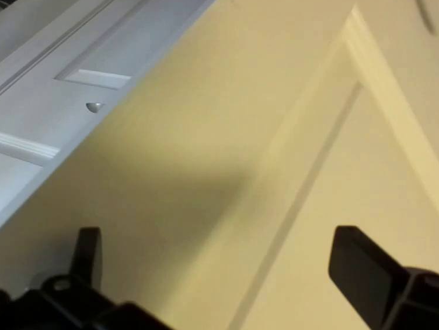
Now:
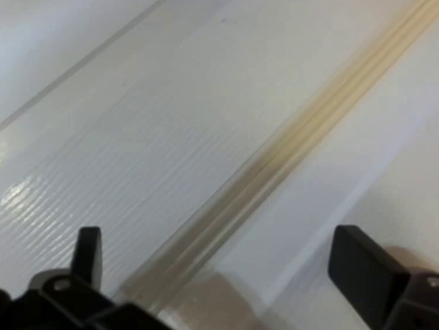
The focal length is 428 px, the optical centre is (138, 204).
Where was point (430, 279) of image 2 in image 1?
on the gripper
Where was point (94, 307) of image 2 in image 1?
on the gripper
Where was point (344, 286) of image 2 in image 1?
on the gripper
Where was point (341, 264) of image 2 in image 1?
on the gripper
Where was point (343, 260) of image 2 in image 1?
on the gripper
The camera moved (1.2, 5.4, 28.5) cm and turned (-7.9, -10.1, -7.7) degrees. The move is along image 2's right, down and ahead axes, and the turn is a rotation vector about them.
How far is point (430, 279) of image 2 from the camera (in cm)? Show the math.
Same point in image 1: it moves with the camera, so can't triangulate
Estimated depth ≈ 11.9 cm
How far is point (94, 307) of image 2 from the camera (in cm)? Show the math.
Same point in image 1: it moves with the camera, so can't triangulate
Estimated depth ≈ 10.4 cm
